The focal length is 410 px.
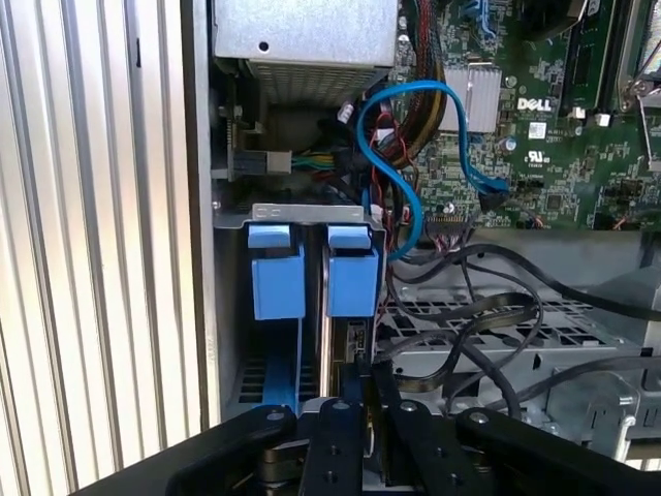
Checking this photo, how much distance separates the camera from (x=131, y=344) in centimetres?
31.7

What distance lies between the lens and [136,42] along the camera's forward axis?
273 mm

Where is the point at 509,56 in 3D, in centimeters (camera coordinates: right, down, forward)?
(12.8, -14.0, 28.8)

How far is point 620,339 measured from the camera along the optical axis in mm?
272

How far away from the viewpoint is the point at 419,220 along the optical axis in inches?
7.98

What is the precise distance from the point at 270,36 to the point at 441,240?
0.214 meters

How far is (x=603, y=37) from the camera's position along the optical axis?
265 millimetres

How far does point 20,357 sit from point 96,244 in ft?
0.355

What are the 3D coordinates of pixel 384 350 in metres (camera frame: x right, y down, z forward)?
(0.033, 0.058, 0.245)

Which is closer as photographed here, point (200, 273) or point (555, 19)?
point (200, 273)

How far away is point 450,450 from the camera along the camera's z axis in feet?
0.274

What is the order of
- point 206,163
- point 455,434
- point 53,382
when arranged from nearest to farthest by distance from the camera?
point 455,434
point 206,163
point 53,382

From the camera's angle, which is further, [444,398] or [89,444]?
[89,444]

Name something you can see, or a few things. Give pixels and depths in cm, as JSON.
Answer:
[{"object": "motherboard", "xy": [547, 166], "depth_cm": 31.2}]

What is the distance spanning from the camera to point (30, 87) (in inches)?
10.61

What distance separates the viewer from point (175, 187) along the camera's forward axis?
295 millimetres

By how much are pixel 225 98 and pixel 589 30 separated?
26.1cm

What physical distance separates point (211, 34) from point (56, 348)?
0.285 metres
